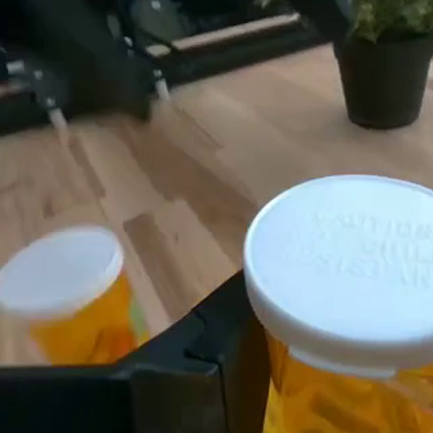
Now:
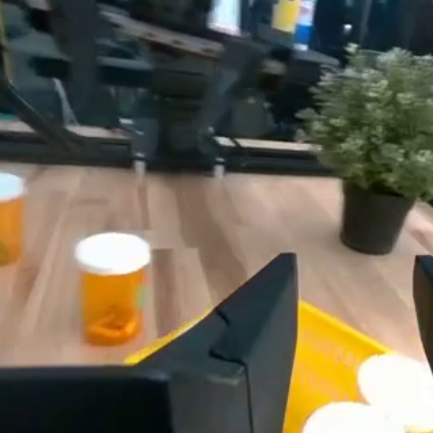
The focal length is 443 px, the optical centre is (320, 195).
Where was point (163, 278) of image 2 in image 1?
[155, 259]
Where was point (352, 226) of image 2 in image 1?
[362, 99]
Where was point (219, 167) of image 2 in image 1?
[161, 84]
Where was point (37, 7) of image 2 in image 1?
out of view
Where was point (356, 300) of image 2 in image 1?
hidden
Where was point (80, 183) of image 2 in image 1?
out of view
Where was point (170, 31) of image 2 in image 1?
out of view
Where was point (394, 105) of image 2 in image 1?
out of view
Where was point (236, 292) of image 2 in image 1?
on the gripper
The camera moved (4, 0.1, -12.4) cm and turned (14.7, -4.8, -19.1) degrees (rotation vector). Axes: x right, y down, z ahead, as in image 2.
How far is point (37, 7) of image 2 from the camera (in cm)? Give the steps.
Same point in image 1: out of view, so can't triangulate
Estimated depth: about 28.0 cm
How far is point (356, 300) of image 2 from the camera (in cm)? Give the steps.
Same point in image 1: hidden, so can't triangulate
Estimated depth: about 40.7 cm
